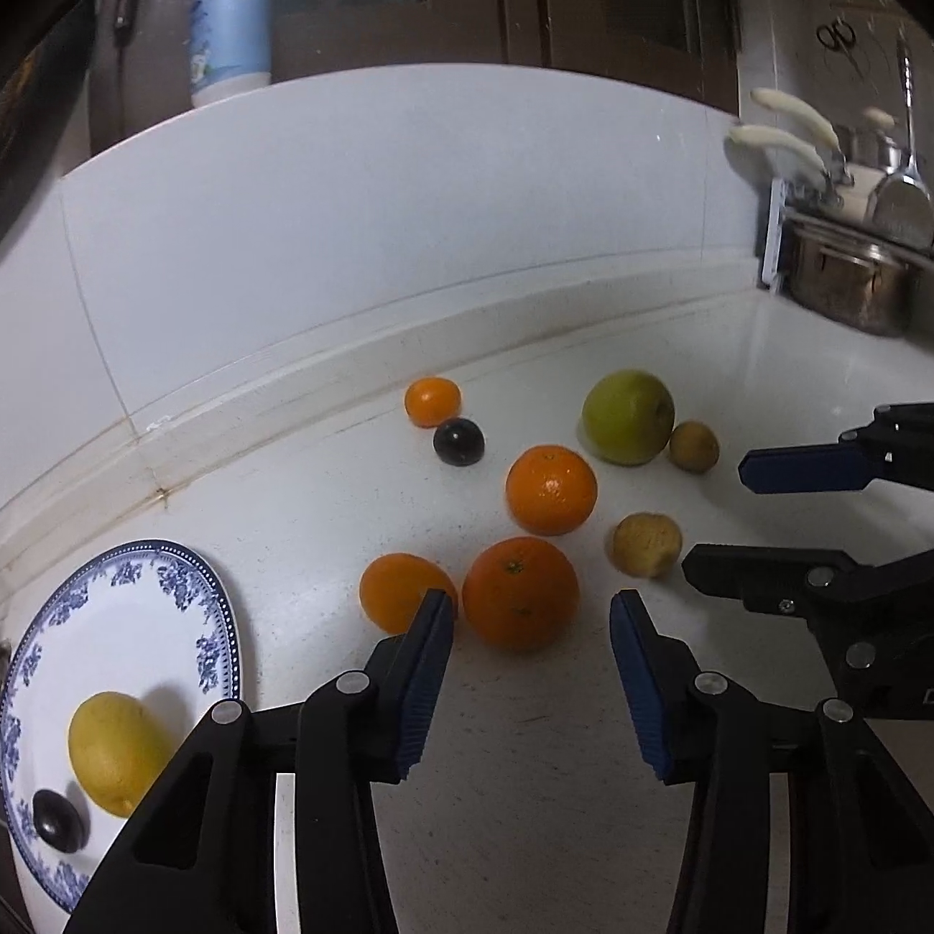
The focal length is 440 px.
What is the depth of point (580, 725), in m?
0.13
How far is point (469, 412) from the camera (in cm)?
28.5
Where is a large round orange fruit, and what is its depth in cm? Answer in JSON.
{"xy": [394, 585], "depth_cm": 14.7}
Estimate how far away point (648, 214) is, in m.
0.37
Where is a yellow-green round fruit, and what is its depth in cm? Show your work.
Position in the image: (629, 410)
Opposite edges: (628, 370), (628, 465)
Apparent span = 465 − 370 = 95 px
True span ≈ 4.8 cm
Distance from the camera = focal length × true span ÷ apparent span = 440 × 4.8 ÷ 95 = 22.2 cm
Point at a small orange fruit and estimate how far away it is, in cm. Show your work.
Position in the image: (549, 488)
Opposite edges: (506, 490), (597, 490)
Apparent span = 597 − 506 = 91 px
True span ≈ 3.9 cm
Distance from the camera = focal length × true span ÷ apparent span = 440 × 3.9 ÷ 91 = 18.9 cm
